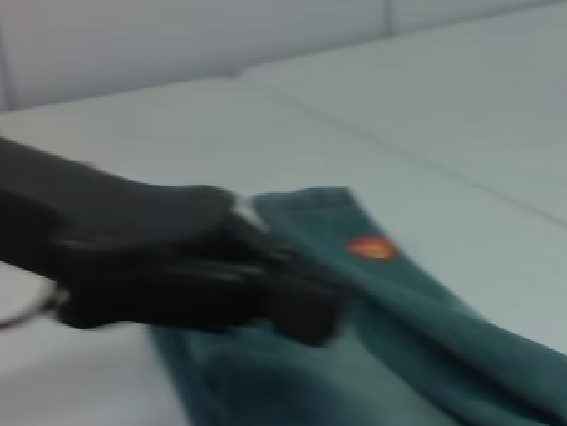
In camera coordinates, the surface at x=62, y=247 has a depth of 34 centimetres.
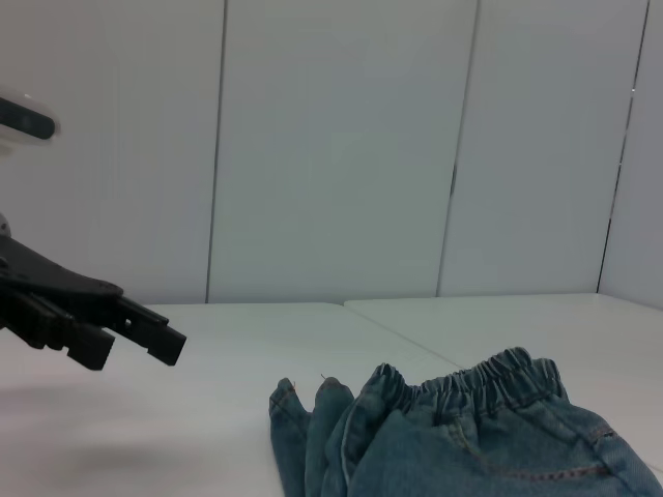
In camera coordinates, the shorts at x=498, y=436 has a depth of 43 centimetres.
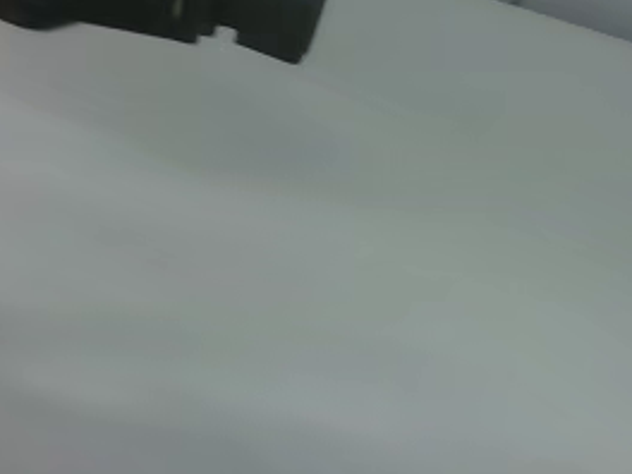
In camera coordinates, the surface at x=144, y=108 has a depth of 57 centimetres.
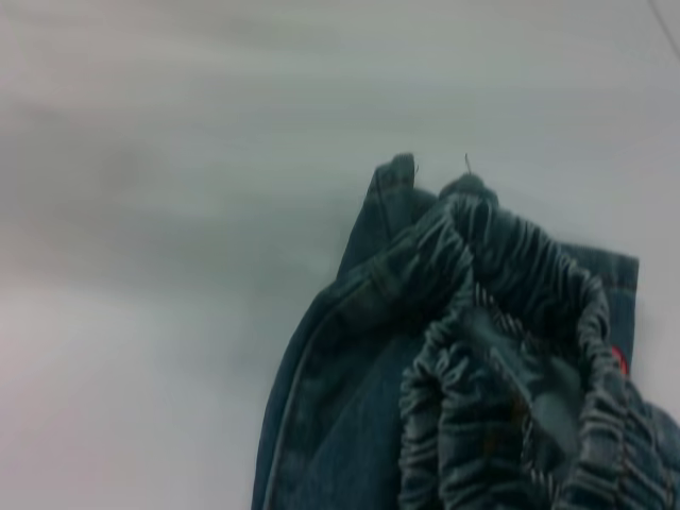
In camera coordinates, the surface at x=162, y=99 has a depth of 35 centimetres.
